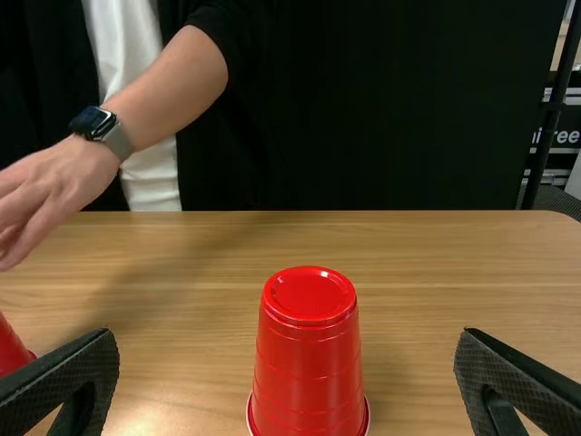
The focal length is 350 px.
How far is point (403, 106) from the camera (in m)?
0.776
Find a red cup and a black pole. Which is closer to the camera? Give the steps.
Red cup: at (307, 390), depth ≈ 21.8 cm
Black pole: at (551, 122), depth ≈ 92.4 cm
Compare the depths: 21.8 < 92.4
Answer: red cup
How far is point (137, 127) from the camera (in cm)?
39.6
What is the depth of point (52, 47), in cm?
55.2
